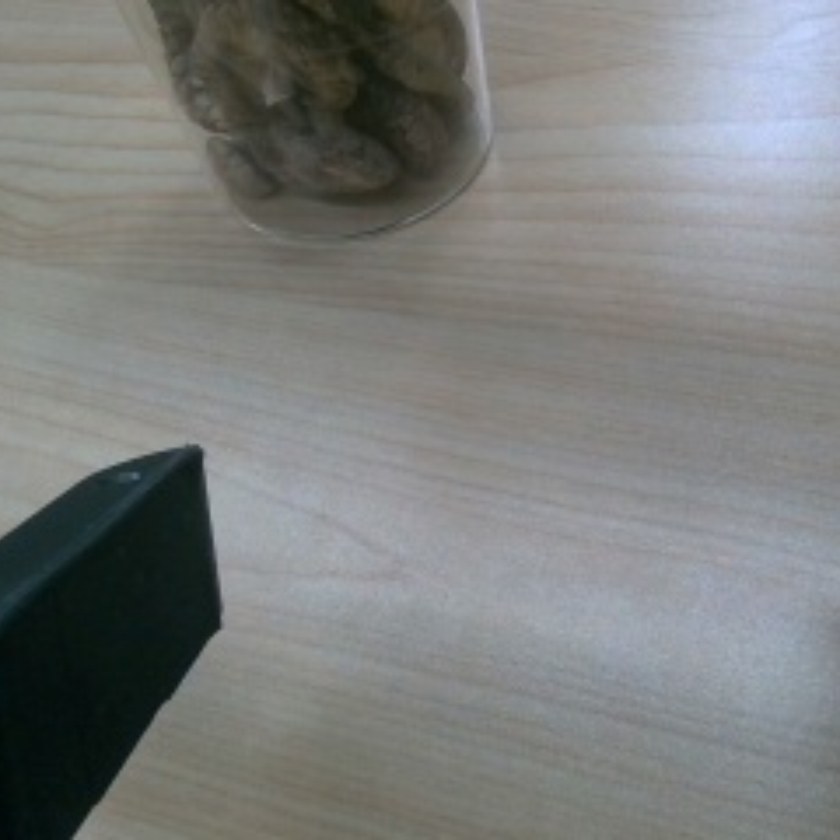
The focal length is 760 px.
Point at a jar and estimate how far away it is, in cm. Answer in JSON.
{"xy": [323, 103], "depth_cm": 13.4}
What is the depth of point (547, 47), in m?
0.191
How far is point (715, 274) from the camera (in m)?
0.147
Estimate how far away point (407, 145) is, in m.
0.147
